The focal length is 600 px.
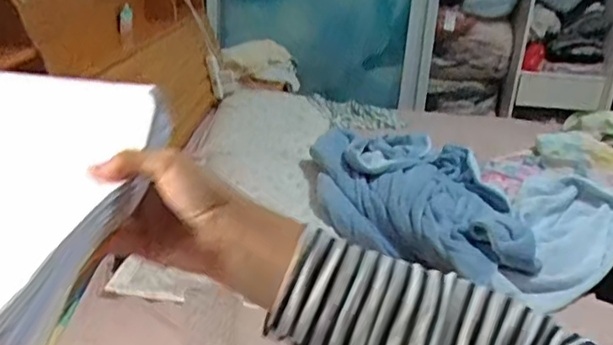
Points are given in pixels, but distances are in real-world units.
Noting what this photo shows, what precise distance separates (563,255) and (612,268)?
0.106 meters

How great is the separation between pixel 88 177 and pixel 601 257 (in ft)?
4.373

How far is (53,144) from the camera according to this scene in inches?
17.37

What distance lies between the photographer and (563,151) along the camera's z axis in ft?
6.111

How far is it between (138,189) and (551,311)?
1131 millimetres

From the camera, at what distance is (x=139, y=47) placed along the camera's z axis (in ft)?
6.629

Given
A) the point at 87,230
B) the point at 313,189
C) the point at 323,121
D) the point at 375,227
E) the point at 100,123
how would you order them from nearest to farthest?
the point at 87,230 → the point at 100,123 → the point at 375,227 → the point at 313,189 → the point at 323,121

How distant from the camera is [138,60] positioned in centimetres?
203.1

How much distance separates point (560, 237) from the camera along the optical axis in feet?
4.844

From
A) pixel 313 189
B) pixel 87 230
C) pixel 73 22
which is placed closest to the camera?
pixel 87 230

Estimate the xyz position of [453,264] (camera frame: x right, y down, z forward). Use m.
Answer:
(0.327, 0.205, 1.332)

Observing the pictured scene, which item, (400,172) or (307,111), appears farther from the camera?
(307,111)

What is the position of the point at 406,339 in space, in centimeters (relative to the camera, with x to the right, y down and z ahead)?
(6.6, 11.0, 39.4)

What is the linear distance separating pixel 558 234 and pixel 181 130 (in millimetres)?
1347

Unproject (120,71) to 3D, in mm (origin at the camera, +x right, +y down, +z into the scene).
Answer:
(-616, -334, 1991)

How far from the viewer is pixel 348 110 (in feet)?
8.296

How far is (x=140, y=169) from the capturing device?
0.405 m

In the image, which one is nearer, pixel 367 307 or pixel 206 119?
pixel 367 307

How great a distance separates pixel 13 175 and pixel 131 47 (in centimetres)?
166.1

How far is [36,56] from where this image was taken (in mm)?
1207

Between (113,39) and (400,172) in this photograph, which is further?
(113,39)

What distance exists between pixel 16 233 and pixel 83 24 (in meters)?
1.589

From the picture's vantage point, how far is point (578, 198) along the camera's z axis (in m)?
1.649
